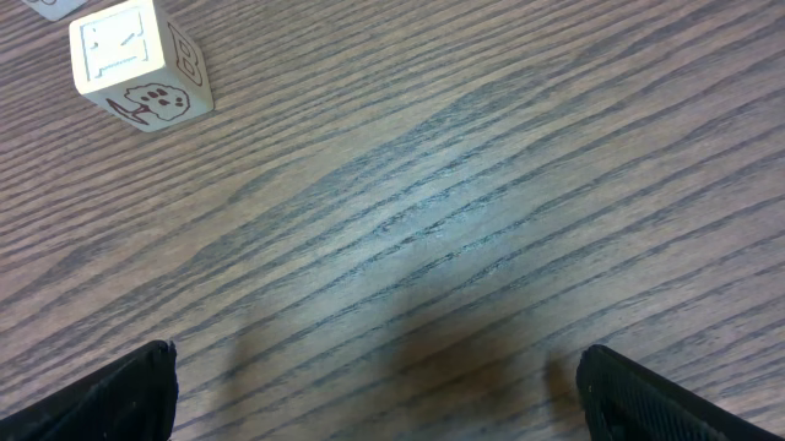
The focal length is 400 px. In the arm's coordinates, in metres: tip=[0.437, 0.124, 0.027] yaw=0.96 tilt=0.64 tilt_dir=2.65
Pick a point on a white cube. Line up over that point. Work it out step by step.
White cube: pixel (137, 60)
Where the gripper would land: (397, 347)
Error right in the image: about -0.081 m
Error up in the image: about 0.090 m
Image right, in the arm's axes = (cos(yaw), sin(yaw)) = (cos(0.96), sin(0.96)) = (0.574, 0.819)
Image up, in the arm's axes = (-sin(yaw), cos(yaw)) = (-0.819, 0.574)
Move = error right * image right + error up * image up = -0.081 * (0.574, 0.819) + 0.090 * (-0.819, 0.574) = (-0.120, -0.015) m
Target = tip + move = (0.437, 0.124) + (-0.120, -0.015) = (0.317, 0.109) m
Distance to move = sqrt((-0.120)^2 + (-0.015)^2) = 0.121 m
Lined up before moving (within 0.02 m)? 0.121 >= 0.02, so no
